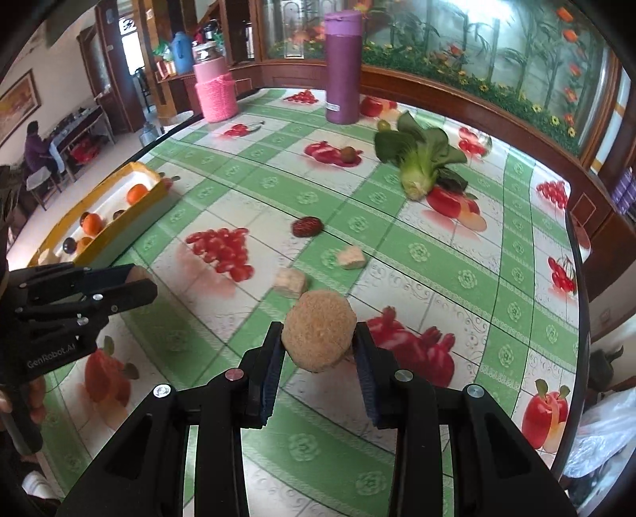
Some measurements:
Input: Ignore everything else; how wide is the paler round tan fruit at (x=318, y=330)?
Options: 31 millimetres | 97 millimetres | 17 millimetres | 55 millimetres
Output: 31 millimetres
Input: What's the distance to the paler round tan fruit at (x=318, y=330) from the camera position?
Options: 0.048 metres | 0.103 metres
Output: 0.103 metres
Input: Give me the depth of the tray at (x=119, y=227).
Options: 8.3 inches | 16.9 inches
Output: 8.3 inches
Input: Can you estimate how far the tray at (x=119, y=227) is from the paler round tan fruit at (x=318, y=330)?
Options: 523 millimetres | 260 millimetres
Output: 260 millimetres
